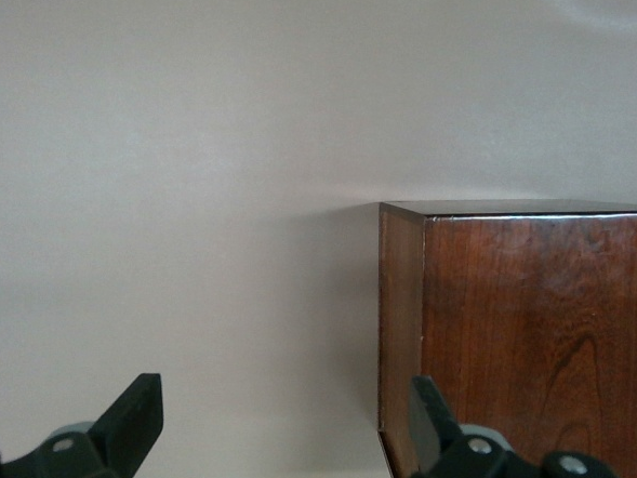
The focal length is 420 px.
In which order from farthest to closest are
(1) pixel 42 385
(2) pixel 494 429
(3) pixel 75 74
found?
(1) pixel 42 385 → (3) pixel 75 74 → (2) pixel 494 429

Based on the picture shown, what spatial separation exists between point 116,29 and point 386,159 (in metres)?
0.395

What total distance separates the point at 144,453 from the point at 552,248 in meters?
0.371

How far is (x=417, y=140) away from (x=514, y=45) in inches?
7.01

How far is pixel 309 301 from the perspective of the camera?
59.9 centimetres

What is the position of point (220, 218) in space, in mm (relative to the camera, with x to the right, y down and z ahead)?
(-136, -28, 578)

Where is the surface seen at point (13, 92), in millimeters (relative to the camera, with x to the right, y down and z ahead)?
(-403, -194, 543)

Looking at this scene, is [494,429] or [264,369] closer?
[494,429]

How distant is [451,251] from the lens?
37.8 cm

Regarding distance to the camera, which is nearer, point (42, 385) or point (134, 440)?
point (134, 440)

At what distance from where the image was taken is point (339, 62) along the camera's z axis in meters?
0.556

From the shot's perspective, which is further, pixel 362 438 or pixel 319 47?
pixel 362 438

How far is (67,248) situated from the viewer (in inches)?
22.59

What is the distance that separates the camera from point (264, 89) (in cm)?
55.7

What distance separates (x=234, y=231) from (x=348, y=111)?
0.743 feet

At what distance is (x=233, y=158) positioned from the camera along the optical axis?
0.567 meters

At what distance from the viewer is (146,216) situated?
573 mm

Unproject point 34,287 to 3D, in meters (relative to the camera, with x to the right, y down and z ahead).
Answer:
(-0.401, 0.068, 0.579)

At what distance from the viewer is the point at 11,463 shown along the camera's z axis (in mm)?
104

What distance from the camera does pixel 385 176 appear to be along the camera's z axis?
1.901 feet

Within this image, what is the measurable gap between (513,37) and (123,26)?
0.515 metres

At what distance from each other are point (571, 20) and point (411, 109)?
244 millimetres

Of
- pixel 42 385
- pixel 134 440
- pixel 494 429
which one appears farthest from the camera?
pixel 42 385
